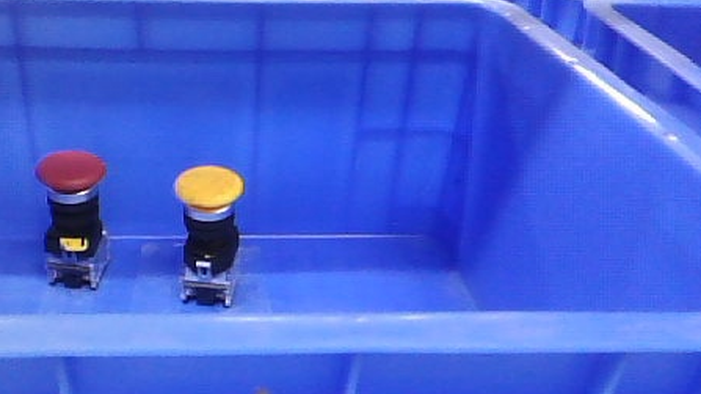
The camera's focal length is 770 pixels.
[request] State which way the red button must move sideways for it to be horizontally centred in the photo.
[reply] Right.
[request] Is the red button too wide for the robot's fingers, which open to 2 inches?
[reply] No.
